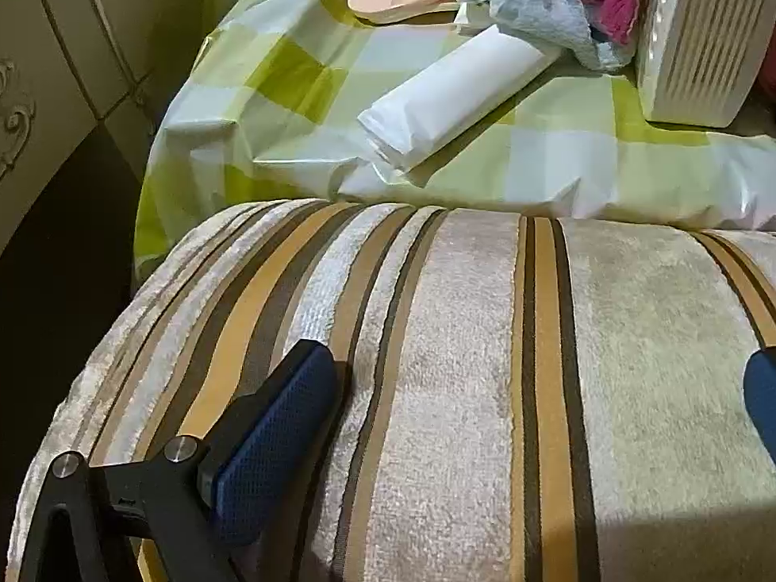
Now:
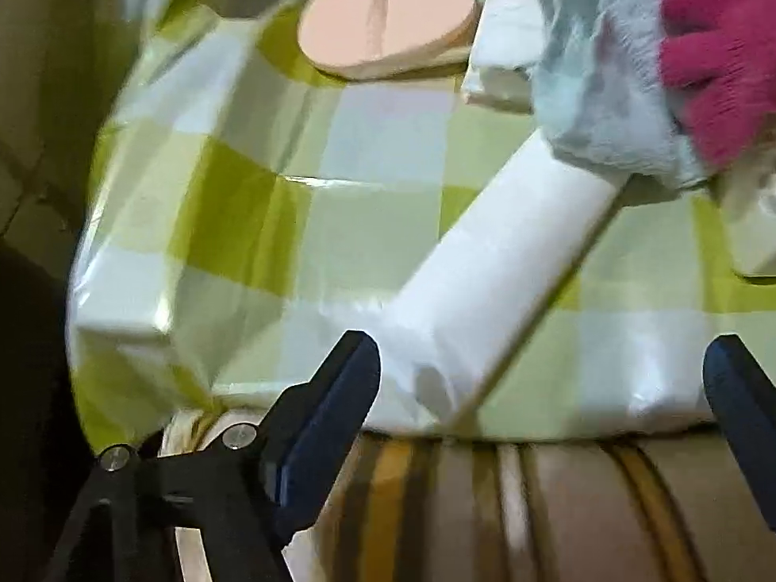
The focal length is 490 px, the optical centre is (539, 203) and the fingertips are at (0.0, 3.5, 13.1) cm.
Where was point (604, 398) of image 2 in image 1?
[526, 179]
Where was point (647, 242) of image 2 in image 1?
[572, 95]
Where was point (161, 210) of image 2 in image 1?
[243, 67]
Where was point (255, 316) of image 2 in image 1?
[293, 128]
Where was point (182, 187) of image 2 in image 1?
[260, 57]
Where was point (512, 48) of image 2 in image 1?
out of view
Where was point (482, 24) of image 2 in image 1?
out of view
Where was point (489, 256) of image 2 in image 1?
[449, 75]
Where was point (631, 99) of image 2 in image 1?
[555, 4]
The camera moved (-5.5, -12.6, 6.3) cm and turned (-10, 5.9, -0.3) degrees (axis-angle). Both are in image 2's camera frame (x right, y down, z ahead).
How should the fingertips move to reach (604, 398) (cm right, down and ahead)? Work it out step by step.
In image 1: (526, 179)
Lens distortion: small
Without the rotation = (526, 179) rotated by (10, -5.9, 0.3) degrees = (474, 91)
Disparity in y = 91 - 398 = -307 px
Pixels from centre = 91 - 203 = -112 px
Depth = (focal length * move down - pixels from centre * move ahead) / disparity = (490 * (-12.6) - (-112) * 6.3) / (-307) = (-6174 - (-705.6)) / (-307) = -5468.4 / (-307) = 17.8 cm
Right of the camera ~ 2.5 cm
Down from the camera ~ 7.5 cm
Offset = (right, down, depth) - fingertips = (2.5, 7.5, 17.8) - (0.0, 3.5, 13.1) = (2.5, 4.0, 4.7) cm
Between the fingers? no
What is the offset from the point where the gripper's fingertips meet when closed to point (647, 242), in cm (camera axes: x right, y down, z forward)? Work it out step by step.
In image 1: (572, 95)
Lens distortion: small
Without the rotation = (572, 95) rotated by (10, -5.9, 0.3) degrees = (523, 1)
Disparity in y = 1 - 242 = -241 px
Pixels from centre = 1 - 203 = -202 px
Depth = (focal length * move down - pixels from centre * move ahead) / disparity = (490 * (-12.6) - (-202) * 6.3) / (-241) = (-6174 - (-1272.6)) / (-241) = -4901.4 / (-241) = 20.3 cm
Right of the camera ~ 4.6 cm
Down from the camera ~ 1.7 cm
Offset = (right, down, depth) - fingertips = (4.6, 1.7, 20.3) - (0.0, 3.5, 13.1) = (4.6, -1.8, 7.2) cm
Between the fingers? no
